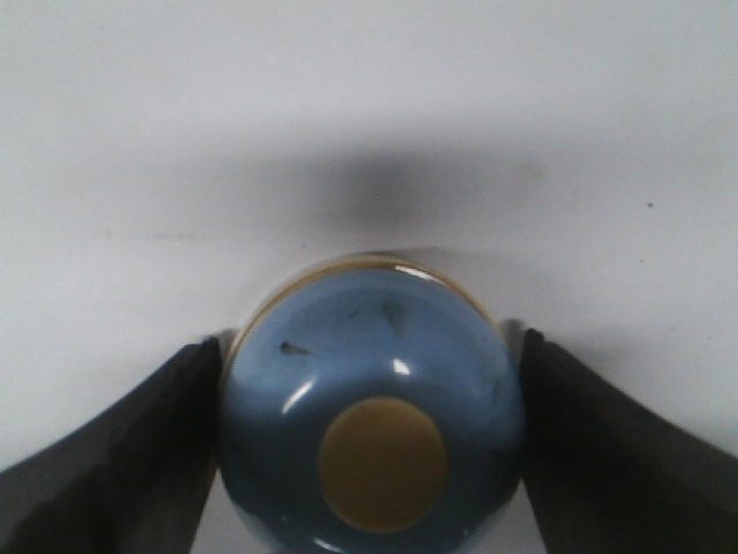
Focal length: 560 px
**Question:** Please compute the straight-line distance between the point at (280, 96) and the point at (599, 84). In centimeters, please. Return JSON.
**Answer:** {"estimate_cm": 7.5}

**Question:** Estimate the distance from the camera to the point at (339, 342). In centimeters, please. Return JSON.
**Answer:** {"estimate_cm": 9.0}

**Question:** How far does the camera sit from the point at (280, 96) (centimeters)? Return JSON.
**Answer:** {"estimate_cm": 13.0}

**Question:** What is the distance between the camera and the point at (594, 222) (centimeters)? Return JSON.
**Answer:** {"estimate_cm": 13.3}

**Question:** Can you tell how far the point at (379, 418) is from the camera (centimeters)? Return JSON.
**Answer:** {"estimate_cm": 8.8}

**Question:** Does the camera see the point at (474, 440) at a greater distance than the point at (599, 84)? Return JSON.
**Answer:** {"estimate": false}

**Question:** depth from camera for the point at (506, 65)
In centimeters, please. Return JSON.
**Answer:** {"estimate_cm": 13.3}

